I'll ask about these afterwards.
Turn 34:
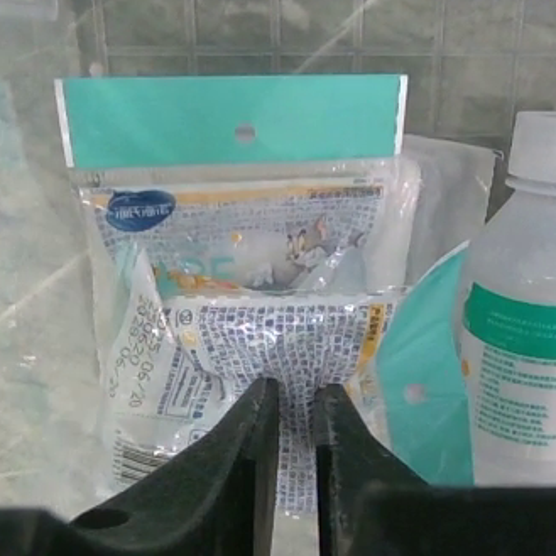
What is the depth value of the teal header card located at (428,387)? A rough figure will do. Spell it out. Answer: Sixteen centimetres.
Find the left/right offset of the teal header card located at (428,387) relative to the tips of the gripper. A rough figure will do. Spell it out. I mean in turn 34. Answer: Right three centimetres.
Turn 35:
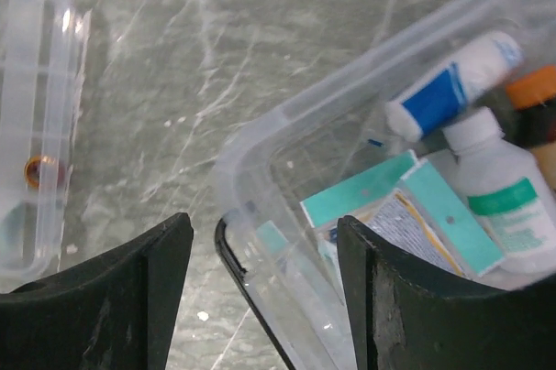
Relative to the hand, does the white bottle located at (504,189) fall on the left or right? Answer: Right.
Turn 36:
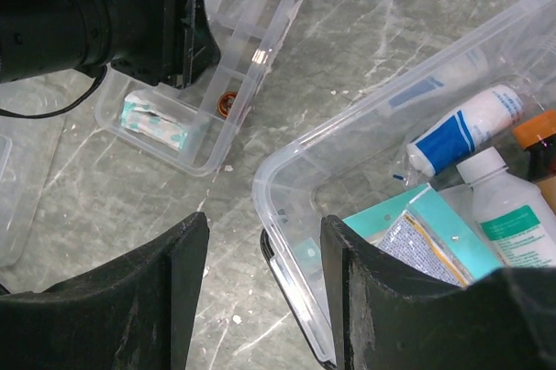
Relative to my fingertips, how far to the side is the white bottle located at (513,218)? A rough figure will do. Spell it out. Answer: Right sixteen centimetres.
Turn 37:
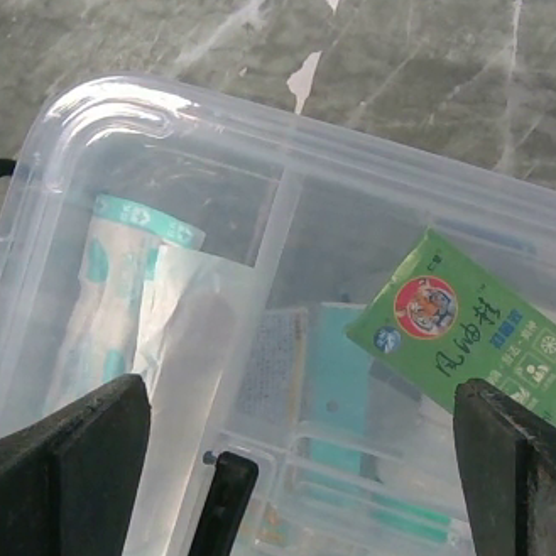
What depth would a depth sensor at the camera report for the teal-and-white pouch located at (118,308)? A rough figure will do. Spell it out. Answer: Sixteen centimetres.
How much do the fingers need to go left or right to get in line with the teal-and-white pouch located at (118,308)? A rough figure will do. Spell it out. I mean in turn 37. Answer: Left five centimetres.
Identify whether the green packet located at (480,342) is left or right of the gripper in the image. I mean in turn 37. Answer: Right.
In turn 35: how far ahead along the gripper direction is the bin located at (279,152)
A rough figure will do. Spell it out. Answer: Nine centimetres.
